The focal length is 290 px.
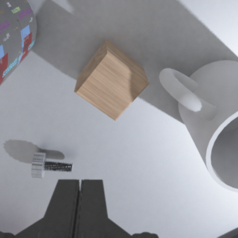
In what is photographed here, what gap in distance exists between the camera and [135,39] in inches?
9.05

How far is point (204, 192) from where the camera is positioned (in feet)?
1.010

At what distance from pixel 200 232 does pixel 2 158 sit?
0.235 metres

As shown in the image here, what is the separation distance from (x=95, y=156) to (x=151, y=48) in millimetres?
116

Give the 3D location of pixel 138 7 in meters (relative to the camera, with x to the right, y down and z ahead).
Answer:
(0.015, -0.085, 0.219)

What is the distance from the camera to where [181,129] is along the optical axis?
270 mm

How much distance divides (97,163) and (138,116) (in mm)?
64

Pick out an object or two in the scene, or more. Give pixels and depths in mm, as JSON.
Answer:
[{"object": "mug", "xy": [228, 102], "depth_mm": 185}, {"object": "bolt", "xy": [46, 165], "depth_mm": 266}, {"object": "block", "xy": [111, 80], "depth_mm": 204}]

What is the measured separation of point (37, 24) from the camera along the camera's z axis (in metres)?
0.221

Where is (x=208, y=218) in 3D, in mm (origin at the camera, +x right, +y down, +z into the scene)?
(99, 111, 326)

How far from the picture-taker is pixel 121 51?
0.229 metres

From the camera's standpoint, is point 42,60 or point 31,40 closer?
point 31,40

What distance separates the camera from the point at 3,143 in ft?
0.886

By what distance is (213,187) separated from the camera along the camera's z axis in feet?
1.000

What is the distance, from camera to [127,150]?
279 mm

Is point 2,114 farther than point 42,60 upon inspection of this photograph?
Yes

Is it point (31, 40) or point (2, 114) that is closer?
point (31, 40)

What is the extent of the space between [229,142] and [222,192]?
80mm
